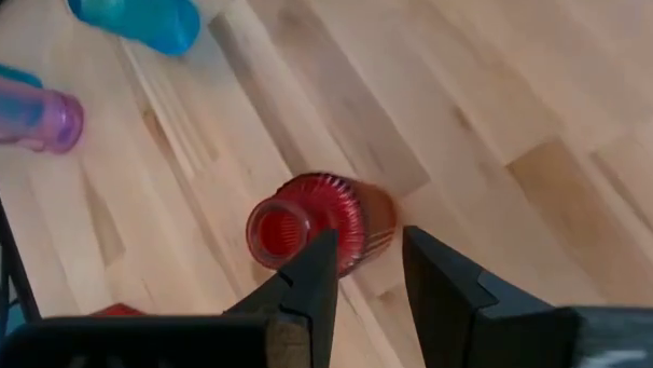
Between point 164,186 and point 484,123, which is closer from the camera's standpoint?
point 484,123

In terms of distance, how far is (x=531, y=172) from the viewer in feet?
0.74

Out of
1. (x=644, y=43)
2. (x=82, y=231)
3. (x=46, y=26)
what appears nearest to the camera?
(x=644, y=43)

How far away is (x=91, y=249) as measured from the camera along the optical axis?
0.35 meters

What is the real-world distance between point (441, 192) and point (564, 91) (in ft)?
0.33

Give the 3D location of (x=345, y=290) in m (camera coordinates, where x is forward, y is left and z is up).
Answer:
(0.262, -0.014, -0.080)

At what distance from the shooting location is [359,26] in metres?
0.27

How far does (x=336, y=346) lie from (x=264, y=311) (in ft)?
0.75

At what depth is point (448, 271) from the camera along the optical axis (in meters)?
0.07

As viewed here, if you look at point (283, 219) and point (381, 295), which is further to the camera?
point (381, 295)

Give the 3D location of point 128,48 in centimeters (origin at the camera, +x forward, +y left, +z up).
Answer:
(35.4, 19.9, 13.7)

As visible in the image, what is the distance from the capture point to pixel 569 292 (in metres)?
0.21

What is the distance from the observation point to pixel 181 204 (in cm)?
31.9

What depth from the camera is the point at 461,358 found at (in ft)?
0.21

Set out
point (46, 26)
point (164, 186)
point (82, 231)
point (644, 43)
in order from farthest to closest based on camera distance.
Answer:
point (46, 26) → point (82, 231) → point (164, 186) → point (644, 43)

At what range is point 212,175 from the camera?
310 millimetres

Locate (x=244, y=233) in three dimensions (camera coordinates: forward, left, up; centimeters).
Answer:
(29.5, 6.9, -4.2)

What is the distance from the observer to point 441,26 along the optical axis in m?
0.25

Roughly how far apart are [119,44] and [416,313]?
398 mm

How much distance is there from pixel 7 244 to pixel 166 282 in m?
0.23

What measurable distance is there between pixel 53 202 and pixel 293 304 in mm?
424

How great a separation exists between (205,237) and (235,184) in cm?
5.5

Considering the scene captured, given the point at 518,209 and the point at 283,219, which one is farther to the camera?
the point at 518,209
